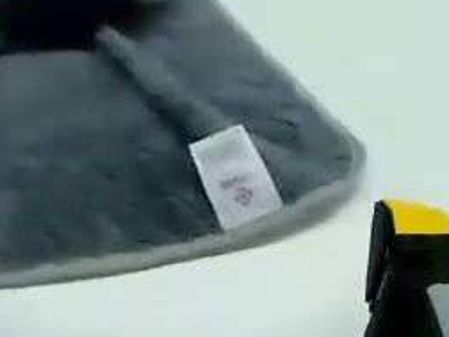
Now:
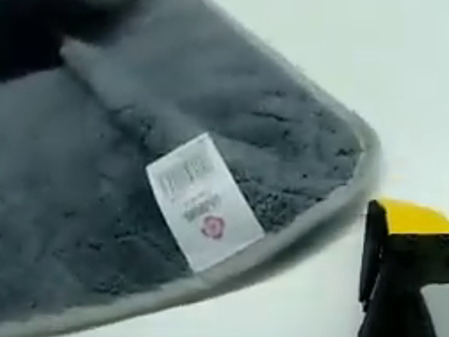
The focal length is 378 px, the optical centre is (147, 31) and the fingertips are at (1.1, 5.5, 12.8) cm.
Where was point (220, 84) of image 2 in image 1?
[244, 91]
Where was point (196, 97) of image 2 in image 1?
[225, 98]
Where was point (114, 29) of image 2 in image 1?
[146, 26]
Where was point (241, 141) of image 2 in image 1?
[263, 137]
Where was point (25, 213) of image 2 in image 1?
[62, 171]
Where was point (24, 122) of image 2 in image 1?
[57, 91]
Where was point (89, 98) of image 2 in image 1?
[127, 82]
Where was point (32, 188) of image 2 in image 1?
[69, 150]
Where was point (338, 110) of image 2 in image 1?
[337, 126]
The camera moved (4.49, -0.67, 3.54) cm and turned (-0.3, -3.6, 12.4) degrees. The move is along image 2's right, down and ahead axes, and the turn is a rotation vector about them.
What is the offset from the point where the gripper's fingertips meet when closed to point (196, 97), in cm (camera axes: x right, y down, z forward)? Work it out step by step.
Same point in image 1: (225, 98)
Lens distortion: small
Without the rotation = (225, 98) rotated by (0.3, 3.6, -12.4) degrees = (263, 76)
Disparity in x = 263 − 196 = 67 px
Pixels from centre = 263 − 147 = 116 px
Depth = (focal length × move right − pixels from centre × move ahead) ÷ disparity = (378 × 4.49 − 116 × 3.54) ÷ 67 = (1697.22 − 410.64) ÷ 67 = 1286.58 ÷ 67 = 19.2 cm
Right of the camera = (x − centre x) × depth ÷ focal length = (196 − 147) × 19.2 ÷ 378 = 2.5 cm
Down from the camera = (y − centre y) × depth ÷ focal length = (97 − 31) × 19.2 ÷ 378 = 3.4 cm
Offset = (right, down, depth) − fingertips = (2.5, 3.4, 19.2) − (1.1, 5.5, 12.8) = (1.4, -2.1, 6.4) cm
Between the fingers? no
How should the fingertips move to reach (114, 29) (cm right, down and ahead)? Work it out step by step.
Same point in image 1: (146, 26)
Lens distortion: small
Without the rotation = (146, 26) rotated by (0.3, 3.6, -12.4) degrees = (168, 22)
Disparity in x = 168 − 114 = 54 px
Pixels from centre = 168 − 147 = 21 px
Depth = (focal length × move right − pixels from centre × move ahead) ÷ disparity = (378 × 4.49 − 21 × 3.54) ÷ 54 = (1697.22 − 74.34) ÷ 54 = 1622.88 ÷ 54 = 30.1 cm
Right of the camera = (x − centre x) × depth ÷ focal length = (114 − 147) × 30.1 ÷ 378 = -2.6 cm
Down from the camera = (y − centre y) × depth ÷ focal length = (29 − 31) × 30.1 ÷ 378 = -0.2 cm
Offset = (right, down, depth) − fingertips = (-2.6, -0.2, 30.1) − (1.1, 5.5, 12.8) = (-3.7, -5.7, 17.3) cm
Between the fingers? no
